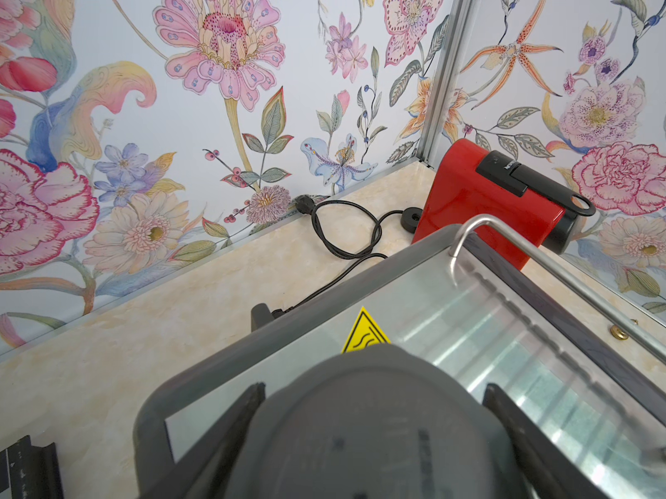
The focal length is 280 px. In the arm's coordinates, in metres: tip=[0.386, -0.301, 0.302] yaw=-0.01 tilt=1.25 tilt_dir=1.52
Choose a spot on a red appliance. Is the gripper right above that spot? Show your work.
Red appliance: pixel (483, 182)
Going straight down, the gripper lands at: (341, 494)
Offset right in the image: about 0.171 m
Offset up in the image: about 0.309 m
Image right, in the arm's axes = (cos(yaw), sin(yaw)) = (cos(-0.01), sin(-0.01)) = (1.000, -0.010)
Image up, in the arm's axes = (-sin(yaw), cos(yaw)) = (0.010, 1.000)
Move = offset right * image right + offset up * image up = 0.171 * (1.000, -0.010) + 0.309 * (0.010, 1.000) = (0.174, 0.307) m
Goal = tip + move = (0.386, -0.301) + (0.174, 0.307) = (0.560, 0.006) m
Length of the move = sqrt(0.174^2 + 0.307^2) = 0.353 m
Lined up (within 0.02 m)? 0.353 >= 0.02, so no
